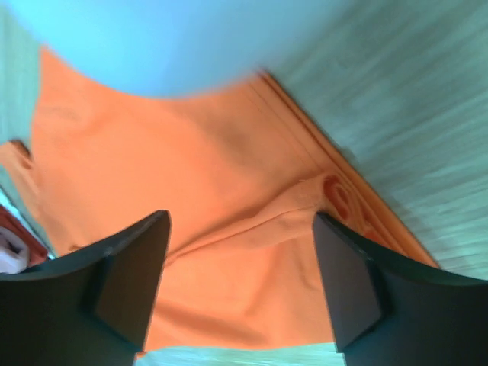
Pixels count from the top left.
### From this vantage point, how far off is the orange cloth located at column 241, row 171? Answer in a sentence.
Its depth is about 188 mm.

